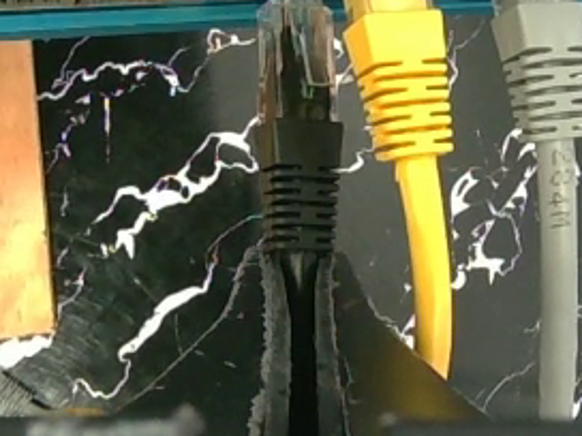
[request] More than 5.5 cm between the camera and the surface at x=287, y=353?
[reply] Yes
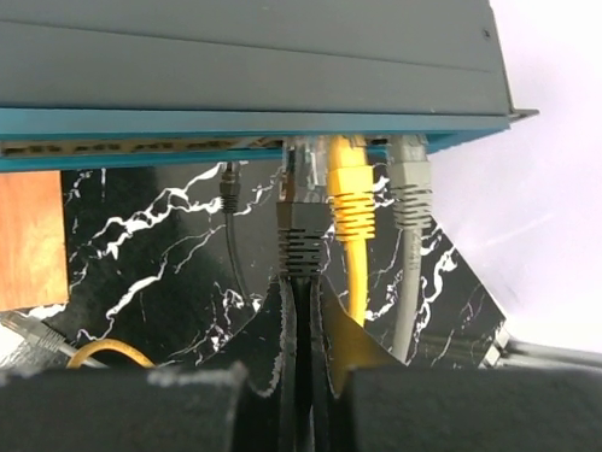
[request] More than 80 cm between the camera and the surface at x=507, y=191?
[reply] No
